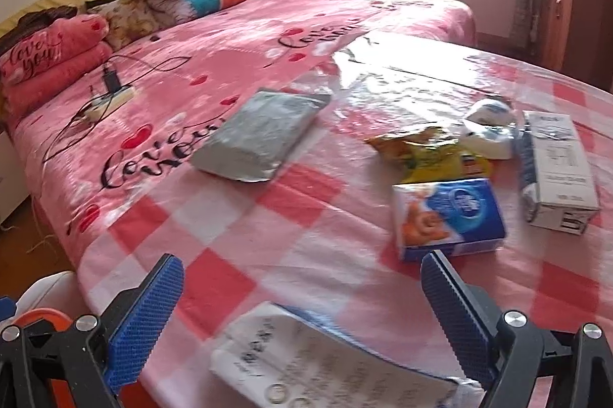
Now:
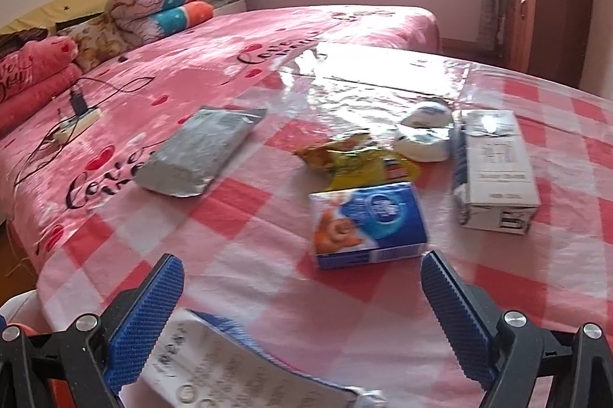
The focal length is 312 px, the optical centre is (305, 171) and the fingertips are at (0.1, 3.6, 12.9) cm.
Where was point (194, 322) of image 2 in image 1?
[283, 317]
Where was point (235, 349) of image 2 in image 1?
[334, 344]
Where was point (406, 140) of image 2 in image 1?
[475, 136]
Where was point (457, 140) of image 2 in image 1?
[521, 140]
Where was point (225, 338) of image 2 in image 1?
[322, 333]
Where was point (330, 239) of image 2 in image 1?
[419, 231]
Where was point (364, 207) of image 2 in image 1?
[448, 201]
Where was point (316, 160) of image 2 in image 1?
[391, 151]
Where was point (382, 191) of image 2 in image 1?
[463, 185]
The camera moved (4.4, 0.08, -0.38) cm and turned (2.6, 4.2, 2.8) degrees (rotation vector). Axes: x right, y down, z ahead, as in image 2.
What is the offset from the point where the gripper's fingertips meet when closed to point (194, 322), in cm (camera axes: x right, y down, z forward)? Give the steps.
Match in image 1: (283, 317)
Lens distortion: too large to triangulate
Depth ≈ 15.3 cm
Right of the camera ≈ -6.3 cm
Down from the camera ≈ 8.5 cm
From the fingertips = (right, down, depth) - fingertips = (-6.3, 8.5, 15.3) - (0.1, 3.6, 12.9) = (-6.4, 4.9, 2.4) cm
Between the fingers? no
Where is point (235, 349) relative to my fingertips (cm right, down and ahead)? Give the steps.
Match in image 1: (334, 344)
Lens distortion: too large to triangulate
Depth ≈ 13.6 cm
Right of the camera ≈ -3.5 cm
Down from the camera ≈ 9.0 cm
From the fingertips = (right, down, depth) - fingertips = (-3.5, 9.0, 13.6) - (0.1, 3.6, 12.9) = (-3.6, 5.4, 0.7) cm
Between the fingers? no
